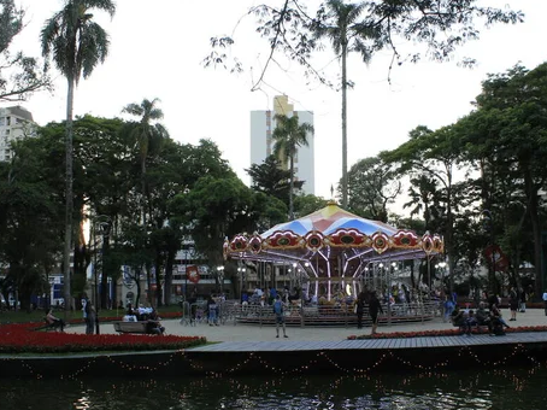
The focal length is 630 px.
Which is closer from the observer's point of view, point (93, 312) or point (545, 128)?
point (93, 312)

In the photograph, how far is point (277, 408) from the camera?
12.4m

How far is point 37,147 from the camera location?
45.4 m

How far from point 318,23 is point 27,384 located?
1234 cm

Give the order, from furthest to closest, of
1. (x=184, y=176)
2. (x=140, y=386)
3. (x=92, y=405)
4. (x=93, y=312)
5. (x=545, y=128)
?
1. (x=184, y=176)
2. (x=545, y=128)
3. (x=93, y=312)
4. (x=140, y=386)
5. (x=92, y=405)

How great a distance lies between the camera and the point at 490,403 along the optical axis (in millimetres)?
12143

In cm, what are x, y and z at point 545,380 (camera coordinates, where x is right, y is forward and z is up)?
(642, 1449, -414)

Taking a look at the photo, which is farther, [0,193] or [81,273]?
[81,273]

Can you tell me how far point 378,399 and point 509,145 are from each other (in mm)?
28230

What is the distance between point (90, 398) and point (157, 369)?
2843mm

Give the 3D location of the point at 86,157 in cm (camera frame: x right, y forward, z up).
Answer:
(-1431, 4924, 362)

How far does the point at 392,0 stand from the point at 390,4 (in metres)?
0.06

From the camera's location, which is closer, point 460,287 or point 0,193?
point 0,193

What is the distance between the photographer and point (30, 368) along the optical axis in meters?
17.0

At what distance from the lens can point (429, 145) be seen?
4598cm

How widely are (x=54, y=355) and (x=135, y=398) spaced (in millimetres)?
4842

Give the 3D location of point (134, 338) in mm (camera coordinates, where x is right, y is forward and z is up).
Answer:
(-4147, 18948, -3979)

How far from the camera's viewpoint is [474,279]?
56.4 m

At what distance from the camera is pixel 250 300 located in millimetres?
33261

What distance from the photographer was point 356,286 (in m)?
32.5

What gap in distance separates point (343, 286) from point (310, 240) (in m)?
5.83

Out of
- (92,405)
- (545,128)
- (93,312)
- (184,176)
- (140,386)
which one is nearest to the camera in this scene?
(92,405)

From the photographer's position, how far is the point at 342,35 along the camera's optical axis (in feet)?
31.4
